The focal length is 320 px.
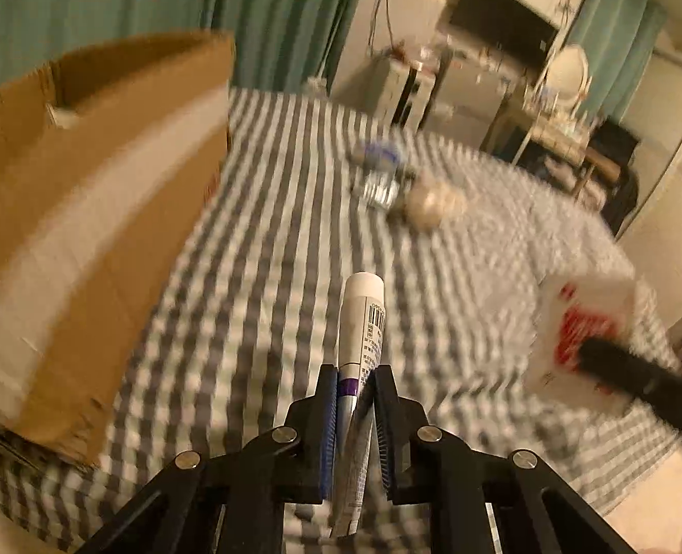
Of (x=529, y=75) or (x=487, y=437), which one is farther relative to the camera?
(x=529, y=75)

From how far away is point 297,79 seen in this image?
170.9 centimetres

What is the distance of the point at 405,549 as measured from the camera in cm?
12.0

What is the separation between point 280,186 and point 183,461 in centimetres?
27.6

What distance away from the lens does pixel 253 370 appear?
6.94 inches

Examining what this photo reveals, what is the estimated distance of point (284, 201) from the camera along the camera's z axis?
292 mm

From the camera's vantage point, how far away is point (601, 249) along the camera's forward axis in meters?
0.447

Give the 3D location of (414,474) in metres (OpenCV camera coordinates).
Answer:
(0.018, 0.049, 0.065)

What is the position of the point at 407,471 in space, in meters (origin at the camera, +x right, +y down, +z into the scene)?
(0.016, 0.048, 0.066)

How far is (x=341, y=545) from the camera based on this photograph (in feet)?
0.387

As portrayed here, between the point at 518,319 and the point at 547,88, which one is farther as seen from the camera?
the point at 547,88

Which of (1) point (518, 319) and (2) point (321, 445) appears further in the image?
(1) point (518, 319)

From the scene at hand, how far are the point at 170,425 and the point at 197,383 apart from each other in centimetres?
3.0

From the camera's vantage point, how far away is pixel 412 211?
302 mm

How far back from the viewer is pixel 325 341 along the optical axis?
20.4 centimetres

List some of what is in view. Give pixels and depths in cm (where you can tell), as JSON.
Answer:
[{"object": "checked bedcover", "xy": [273, 231], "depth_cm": 26.1}, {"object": "box", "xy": [84, 211]}, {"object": "white tube", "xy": [363, 313], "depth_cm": 14.0}]

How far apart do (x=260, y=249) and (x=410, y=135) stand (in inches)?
13.39

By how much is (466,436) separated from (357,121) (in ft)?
1.416
